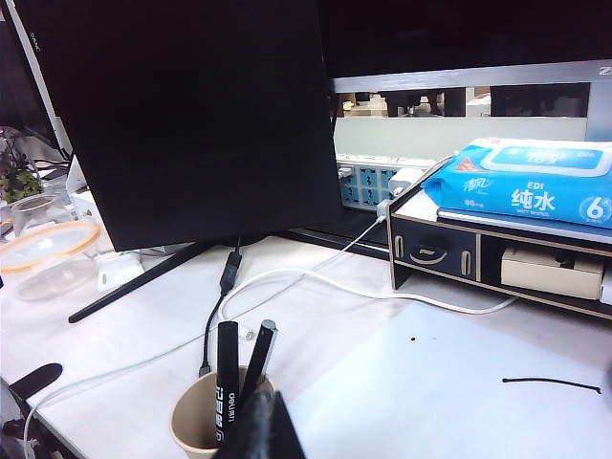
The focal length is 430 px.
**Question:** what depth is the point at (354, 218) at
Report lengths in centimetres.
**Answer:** 77.1

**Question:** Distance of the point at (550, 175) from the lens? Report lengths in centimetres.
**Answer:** 41.2

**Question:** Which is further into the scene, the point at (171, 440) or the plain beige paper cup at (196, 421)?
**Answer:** point at (171, 440)

